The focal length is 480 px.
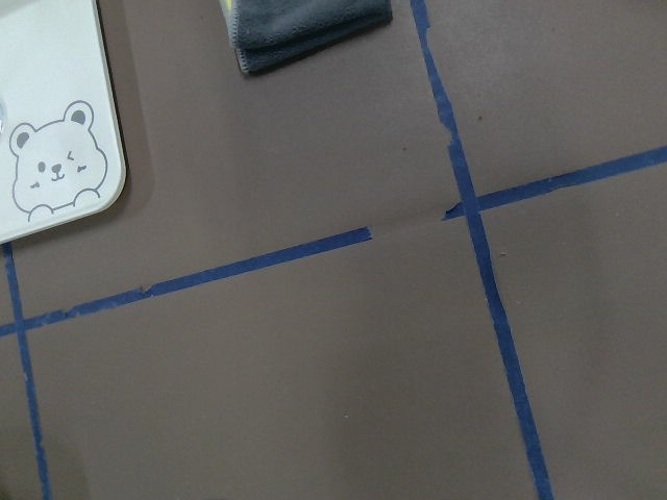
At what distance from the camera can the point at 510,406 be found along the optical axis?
319 millimetres

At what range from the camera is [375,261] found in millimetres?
348

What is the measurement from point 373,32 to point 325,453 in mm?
311

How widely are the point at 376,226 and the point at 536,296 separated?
0.384 ft

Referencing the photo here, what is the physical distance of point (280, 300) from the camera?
36.5cm

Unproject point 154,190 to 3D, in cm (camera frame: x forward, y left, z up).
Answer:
(39.8, 14.9, 4.8)

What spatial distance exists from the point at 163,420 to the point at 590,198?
0.356 metres

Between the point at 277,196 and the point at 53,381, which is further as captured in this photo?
the point at 53,381

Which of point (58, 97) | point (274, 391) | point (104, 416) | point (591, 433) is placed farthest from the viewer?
point (58, 97)

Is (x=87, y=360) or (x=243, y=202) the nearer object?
(x=243, y=202)

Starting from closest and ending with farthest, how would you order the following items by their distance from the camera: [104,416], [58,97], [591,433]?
[591,433] → [104,416] → [58,97]

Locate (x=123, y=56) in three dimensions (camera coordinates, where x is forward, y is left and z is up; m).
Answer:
(0.413, 0.181, 0.165)

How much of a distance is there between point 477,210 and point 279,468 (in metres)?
0.237

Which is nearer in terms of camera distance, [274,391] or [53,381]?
[274,391]

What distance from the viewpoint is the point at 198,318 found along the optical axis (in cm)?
38.2

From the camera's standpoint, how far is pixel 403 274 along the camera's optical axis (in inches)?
13.47

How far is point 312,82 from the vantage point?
367 mm

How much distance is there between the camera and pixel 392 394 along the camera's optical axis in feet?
1.116

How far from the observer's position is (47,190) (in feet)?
1.390

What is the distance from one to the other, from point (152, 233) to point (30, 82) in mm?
191

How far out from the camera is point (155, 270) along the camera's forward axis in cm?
39.4

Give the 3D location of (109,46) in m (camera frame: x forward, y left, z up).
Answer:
(0.418, 0.195, 0.176)

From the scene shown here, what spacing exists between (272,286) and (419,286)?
11.1cm
